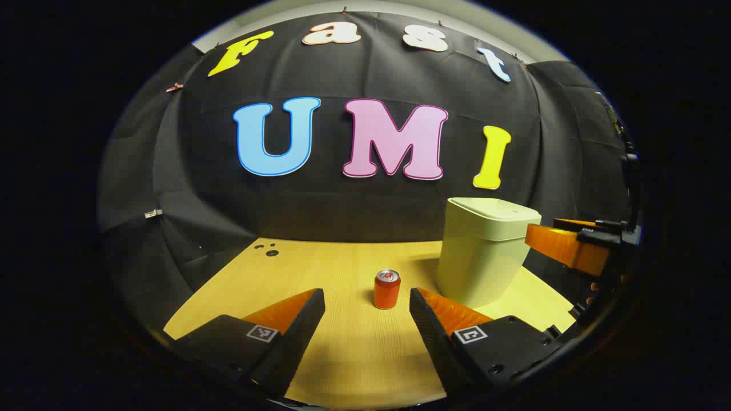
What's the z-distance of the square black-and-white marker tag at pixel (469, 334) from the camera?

6.2 cm

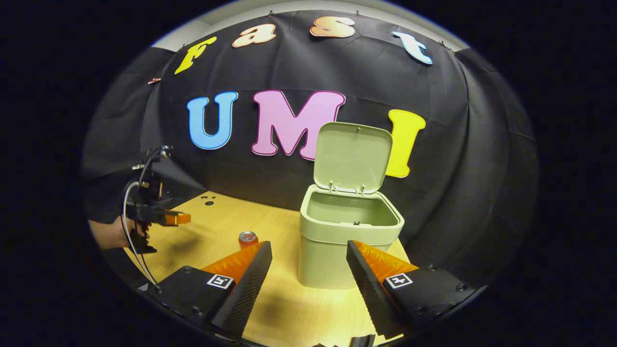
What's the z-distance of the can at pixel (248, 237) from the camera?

40.9 cm

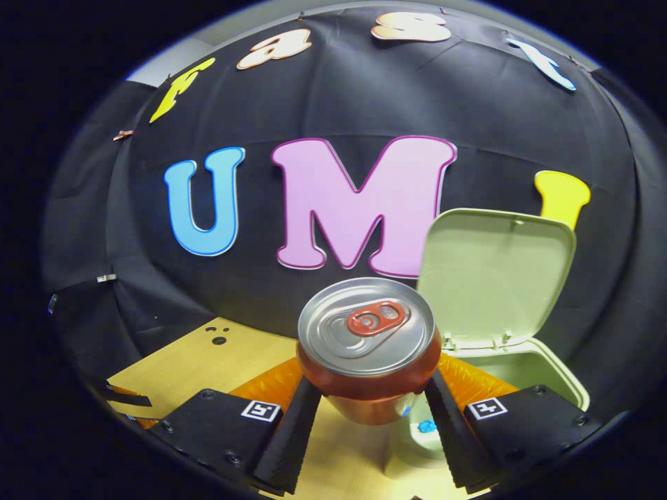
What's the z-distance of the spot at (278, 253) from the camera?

49.3 cm

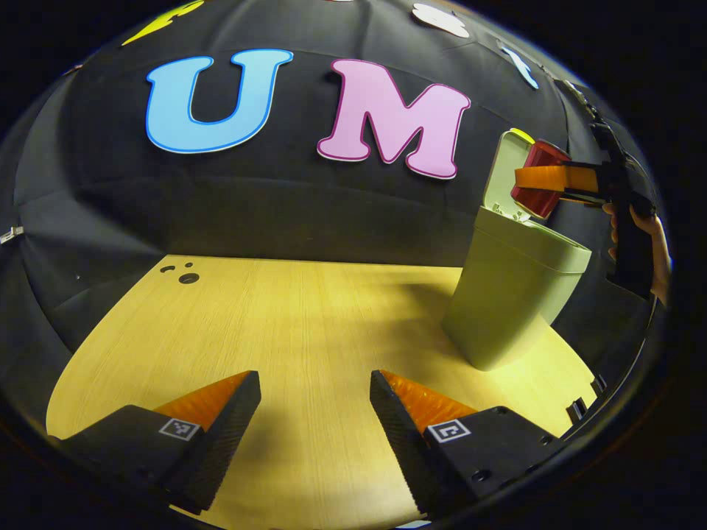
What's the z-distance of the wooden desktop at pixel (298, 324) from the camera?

43.9 cm

